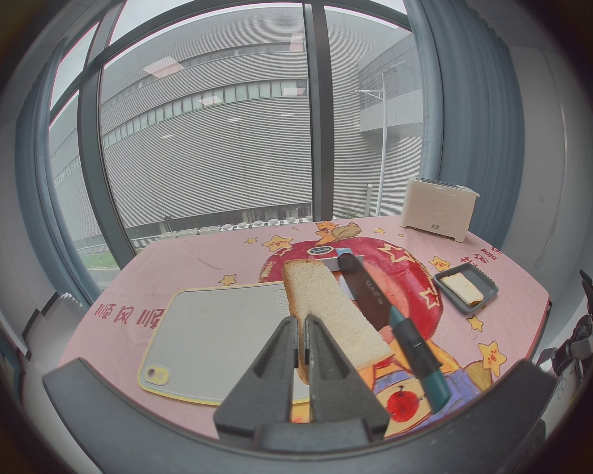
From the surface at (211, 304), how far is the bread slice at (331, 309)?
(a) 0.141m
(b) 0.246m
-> (b)
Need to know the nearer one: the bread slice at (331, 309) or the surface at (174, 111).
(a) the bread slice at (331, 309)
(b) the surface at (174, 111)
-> (a)
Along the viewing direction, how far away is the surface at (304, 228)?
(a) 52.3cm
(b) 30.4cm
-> (a)
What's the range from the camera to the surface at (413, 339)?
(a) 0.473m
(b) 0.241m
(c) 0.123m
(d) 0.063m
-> (c)
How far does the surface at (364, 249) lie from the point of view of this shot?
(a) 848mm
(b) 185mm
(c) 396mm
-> (c)
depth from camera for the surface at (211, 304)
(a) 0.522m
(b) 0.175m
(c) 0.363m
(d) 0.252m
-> (d)
